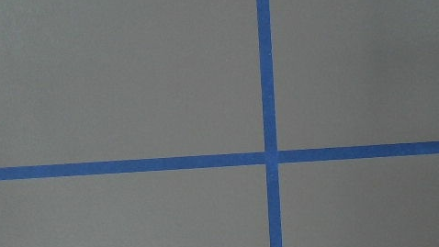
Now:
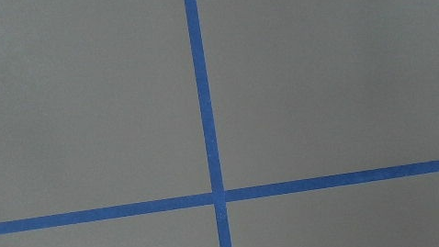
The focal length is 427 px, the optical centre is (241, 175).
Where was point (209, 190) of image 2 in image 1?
[262, 149]
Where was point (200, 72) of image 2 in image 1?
[263, 23]
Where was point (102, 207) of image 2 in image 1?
[147, 158]
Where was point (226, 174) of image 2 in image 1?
[281, 135]
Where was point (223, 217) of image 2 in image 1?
[274, 178]
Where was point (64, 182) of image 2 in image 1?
[109, 128]
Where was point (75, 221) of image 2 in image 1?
[118, 171]
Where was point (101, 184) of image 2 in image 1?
[148, 133]
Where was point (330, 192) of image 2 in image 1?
[389, 161]
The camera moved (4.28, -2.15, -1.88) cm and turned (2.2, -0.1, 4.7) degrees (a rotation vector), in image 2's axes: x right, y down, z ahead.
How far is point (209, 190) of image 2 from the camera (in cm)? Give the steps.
In image 1: (262, 149)
Lens distortion: small
With the camera's turn undone = (262, 149) rotated by (-2.2, 0.1, -4.7) degrees = (261, 164)
Shift in x = 261 - 209 = 52 px
Pixels from centre = 261 - 241 = 20 px
Depth = (focal length * move right - pixels from centre * move ahead) / shift = (427 * 4.28 - 20 * (-1.88)) / 52 = (1827.56 - (-37.6)) / 52 = 1865.16 / 52 = 35.9 cm
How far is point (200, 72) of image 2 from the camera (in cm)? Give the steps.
In image 1: (263, 23)
Lens distortion: small
With the camera's turn undone = (263, 23) rotated by (-2.2, 0.1, -4.7) degrees = (252, 40)
Shift in x = 252 - 200 = 52 px
Pixels from centre = 252 - 241 = 11 px
Depth = (focal length * move right - pixels from centre * move ahead) / shift = (427 * 4.28 - 11 * (-1.88)) / 52 = (1827.56 - (-20.68)) / 52 = 1848.24 / 52 = 35.5 cm
